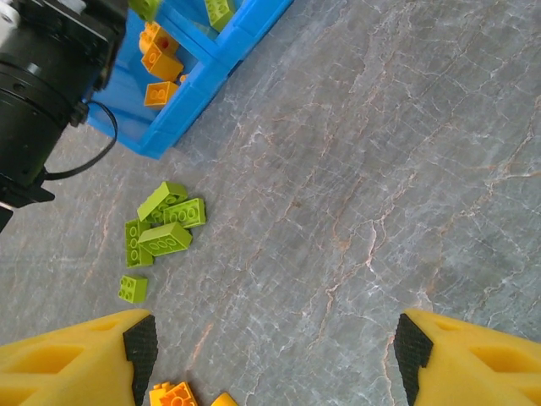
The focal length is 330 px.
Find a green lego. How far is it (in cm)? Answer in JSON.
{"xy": [170, 194], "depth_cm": 40.8}
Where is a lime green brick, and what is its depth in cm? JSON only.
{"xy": [170, 238], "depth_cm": 39.9}
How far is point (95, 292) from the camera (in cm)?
51.8
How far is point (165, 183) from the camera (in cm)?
41.3
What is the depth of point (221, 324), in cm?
37.6
